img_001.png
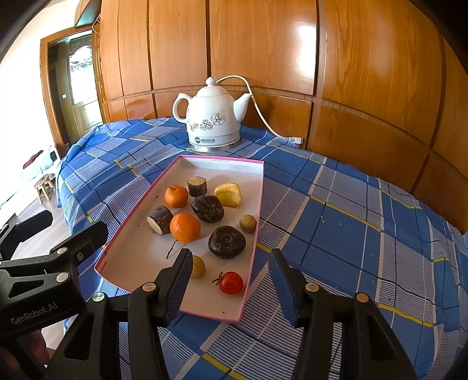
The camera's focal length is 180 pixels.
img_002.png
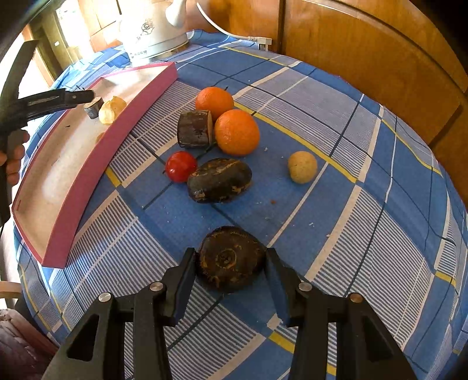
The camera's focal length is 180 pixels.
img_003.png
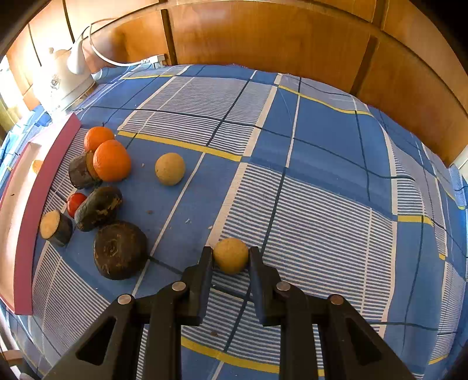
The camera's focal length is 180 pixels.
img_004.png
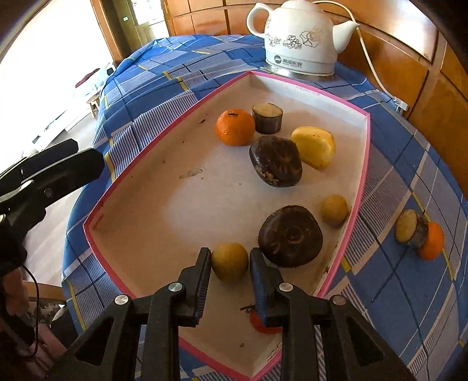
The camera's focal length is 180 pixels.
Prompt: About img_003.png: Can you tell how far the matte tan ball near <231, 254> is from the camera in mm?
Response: The depth is 110 mm.

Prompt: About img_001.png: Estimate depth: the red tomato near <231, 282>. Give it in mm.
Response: Estimated at 178 mm.

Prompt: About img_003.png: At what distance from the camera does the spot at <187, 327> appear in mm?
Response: Roughly 100 mm.

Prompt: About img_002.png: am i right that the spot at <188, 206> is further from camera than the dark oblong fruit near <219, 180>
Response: Yes.

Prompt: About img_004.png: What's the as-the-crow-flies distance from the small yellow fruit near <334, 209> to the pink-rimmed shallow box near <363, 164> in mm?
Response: The distance is about 62 mm.

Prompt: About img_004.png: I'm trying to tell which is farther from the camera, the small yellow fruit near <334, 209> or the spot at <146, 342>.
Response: The farther one is the small yellow fruit near <334, 209>.

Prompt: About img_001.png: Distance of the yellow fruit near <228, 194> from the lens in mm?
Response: That's 293 mm.

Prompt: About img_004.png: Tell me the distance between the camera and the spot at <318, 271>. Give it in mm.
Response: Around 119 mm.

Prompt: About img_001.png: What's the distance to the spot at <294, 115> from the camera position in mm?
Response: Maybe 474 mm.

